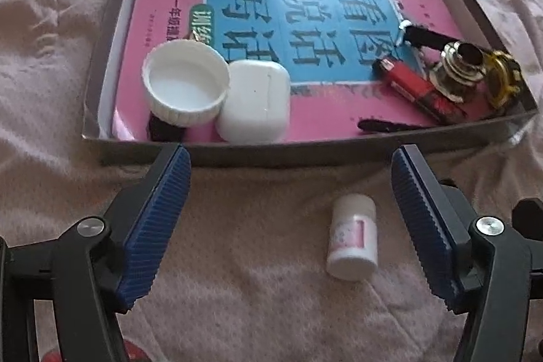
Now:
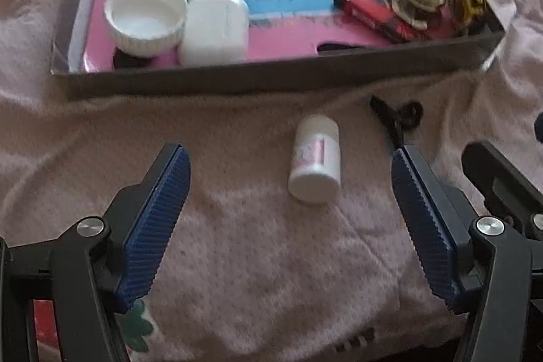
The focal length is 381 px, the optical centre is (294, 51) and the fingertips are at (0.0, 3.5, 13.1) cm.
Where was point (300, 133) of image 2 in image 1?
[338, 212]
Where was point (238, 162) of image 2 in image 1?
[275, 238]
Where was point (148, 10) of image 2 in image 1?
[187, 75]
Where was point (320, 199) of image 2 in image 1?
[355, 278]
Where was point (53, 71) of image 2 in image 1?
[85, 135]
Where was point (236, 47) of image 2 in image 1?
[278, 121]
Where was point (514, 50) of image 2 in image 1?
[542, 122]
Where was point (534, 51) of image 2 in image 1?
out of view
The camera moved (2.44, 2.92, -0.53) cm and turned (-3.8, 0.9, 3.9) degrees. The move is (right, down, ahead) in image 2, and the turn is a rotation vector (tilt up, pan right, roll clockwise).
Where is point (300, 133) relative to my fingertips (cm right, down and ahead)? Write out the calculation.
Match in image 1: (338, 212)
Lens distortion: too large to triangulate
Depth by eye ≈ 21.3 cm
Right of the camera = (x - centre x) · depth / focal length = (300 - 294) · 21.3 / 381 = 0.3 cm
Down from the camera = (y - centre y) · depth / focal length = (133 - 51) · 21.3 / 381 = 4.6 cm
Offset = (right, down, depth) - fingertips = (0.3, 4.6, 21.3) - (0.0, 3.5, 13.1) = (0.3, 1.1, 8.2) cm
Between the fingers? no
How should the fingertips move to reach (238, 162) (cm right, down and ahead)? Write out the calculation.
Match in image 1: (275, 238)
Lens distortion: too large to triangulate
Depth by eye ≈ 20.5 cm
Right of the camera ≈ -3.1 cm
Down from the camera ≈ 6.2 cm
Offset = (right, down, depth) - fingertips = (-3.1, 6.2, 20.5) - (0.0, 3.5, 13.1) = (-3.1, 2.7, 7.4) cm
Between the fingers? no
